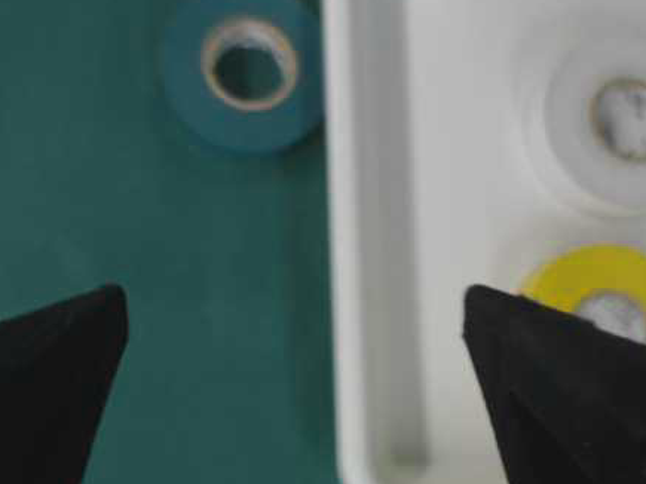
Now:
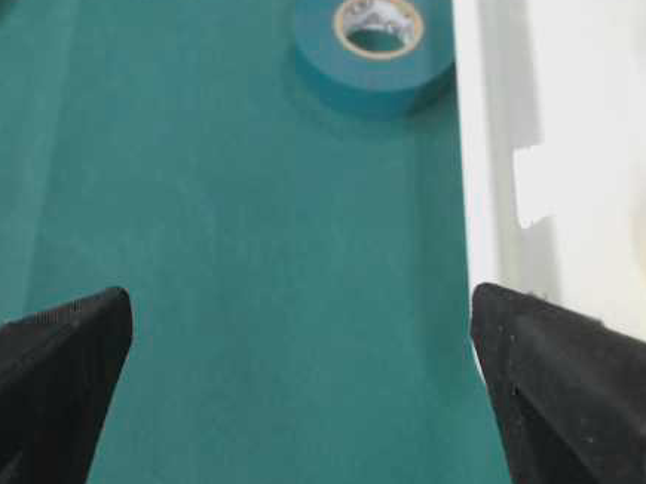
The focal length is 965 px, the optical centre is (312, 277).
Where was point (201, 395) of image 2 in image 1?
[89, 480]
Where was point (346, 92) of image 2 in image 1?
[217, 150]
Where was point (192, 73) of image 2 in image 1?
[55, 112]
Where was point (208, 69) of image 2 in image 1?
[72, 106]
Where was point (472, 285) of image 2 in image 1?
[333, 405]
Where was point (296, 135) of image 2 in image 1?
[167, 188]
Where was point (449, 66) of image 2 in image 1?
[321, 118]
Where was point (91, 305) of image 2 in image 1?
on the gripper
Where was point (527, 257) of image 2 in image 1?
[389, 321]
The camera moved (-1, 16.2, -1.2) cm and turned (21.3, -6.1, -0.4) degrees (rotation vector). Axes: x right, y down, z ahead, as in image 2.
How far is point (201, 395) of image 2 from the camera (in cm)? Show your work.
Match in image 1: (89, 480)
Lens distortion: small
With the camera's turn undone = (89, 480) rotated by (-21.3, 6.1, 0.4) degrees = (165, 897)
Parallax in y = 897 - 395 = 502 px
Pixels from centre = 897 - 277 = 620 px
Depth = (focal length * move down - pixels from centre * move ahead) / parallax = (965 * 16.2 - 620 * (-1.2)) / 502 = (15633 - (-744)) / 502 = 16377 / 502 = 32.6 cm
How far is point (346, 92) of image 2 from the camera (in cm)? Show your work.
Match in image 1: (217, 150)
Lens distortion: small
With the camera's turn undone = (217, 150) rotated by (-21.3, 6.1, 0.4) degrees = (320, 514)
Parallax in y = 514 - 92 = 422 px
Pixels from centre = 514 - 277 = 237 px
Depth = (focal length * move down - pixels from centre * move ahead) / parallax = (965 * 16.2 - 237 * (-1.2)) / 422 = (15633 - (-284.4)) / 422 = 15917.4 / 422 = 37.7 cm
